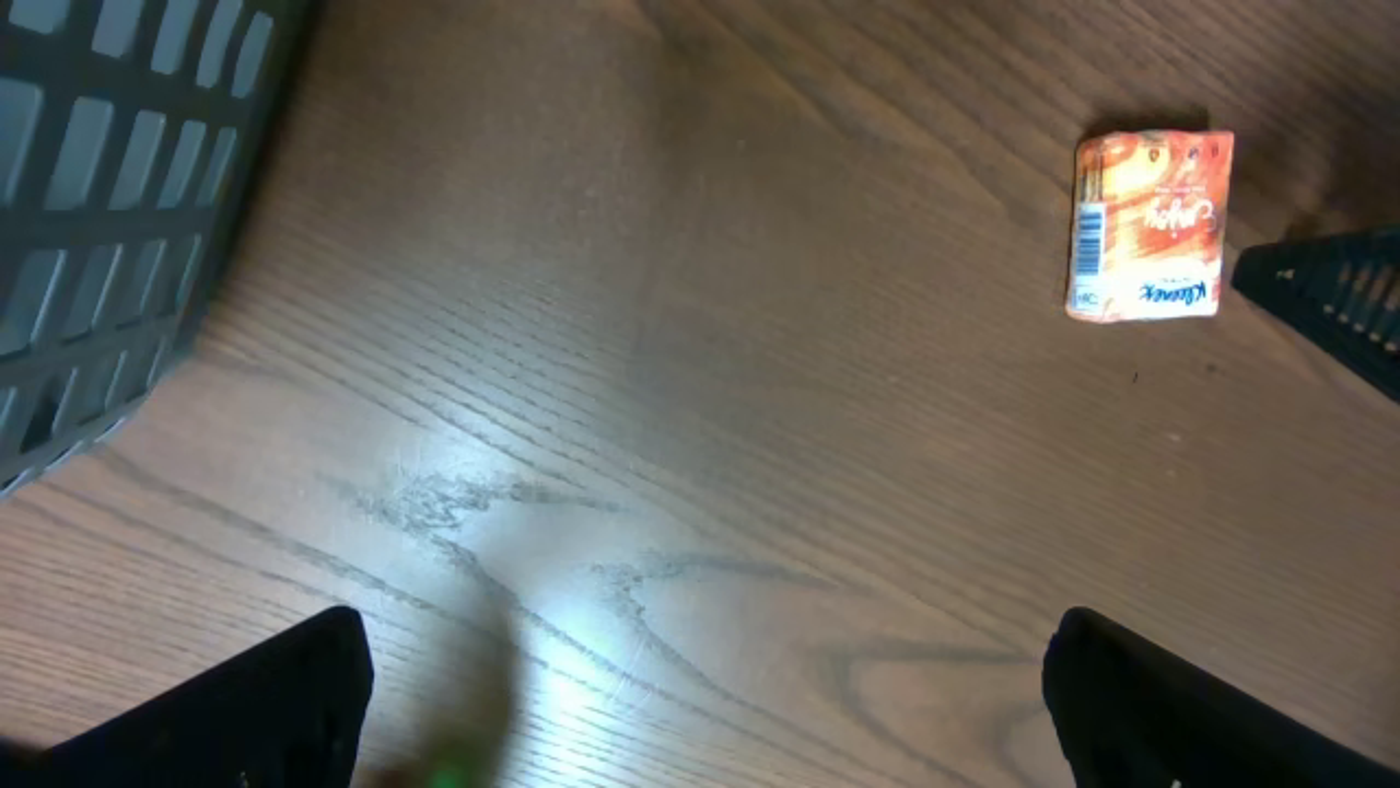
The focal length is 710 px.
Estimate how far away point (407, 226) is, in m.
0.27
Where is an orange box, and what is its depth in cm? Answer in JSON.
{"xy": [1149, 174], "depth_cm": 27.6}
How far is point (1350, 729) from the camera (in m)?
0.39
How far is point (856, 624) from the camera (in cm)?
33.8
